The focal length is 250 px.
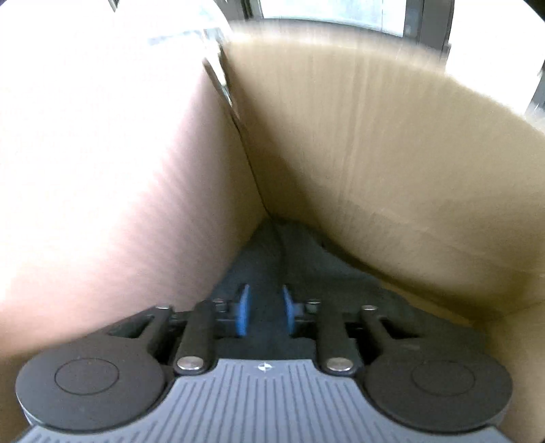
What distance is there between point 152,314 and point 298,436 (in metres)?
0.068

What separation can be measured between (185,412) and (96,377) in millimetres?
24

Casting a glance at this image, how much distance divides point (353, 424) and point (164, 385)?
0.134 ft

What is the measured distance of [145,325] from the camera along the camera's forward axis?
0.076m

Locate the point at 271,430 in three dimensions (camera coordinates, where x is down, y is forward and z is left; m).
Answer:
(0.036, 0.036, 0.001)

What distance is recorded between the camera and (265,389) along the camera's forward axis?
4.7 cm

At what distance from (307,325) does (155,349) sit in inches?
2.10

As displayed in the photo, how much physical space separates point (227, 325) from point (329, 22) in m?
0.703

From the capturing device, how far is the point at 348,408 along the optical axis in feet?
0.133

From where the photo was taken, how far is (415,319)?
0.075 meters

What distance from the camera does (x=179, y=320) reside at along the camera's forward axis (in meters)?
0.084

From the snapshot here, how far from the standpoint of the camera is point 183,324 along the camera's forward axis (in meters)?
0.084

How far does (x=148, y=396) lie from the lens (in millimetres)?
40

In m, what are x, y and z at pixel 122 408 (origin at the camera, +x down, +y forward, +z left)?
(0.035, 0.035, 0.031)

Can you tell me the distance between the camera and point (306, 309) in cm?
9.5

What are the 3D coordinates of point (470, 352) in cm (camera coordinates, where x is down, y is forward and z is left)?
(3.4, 5.0, -5.6)

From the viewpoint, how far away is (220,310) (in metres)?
0.094
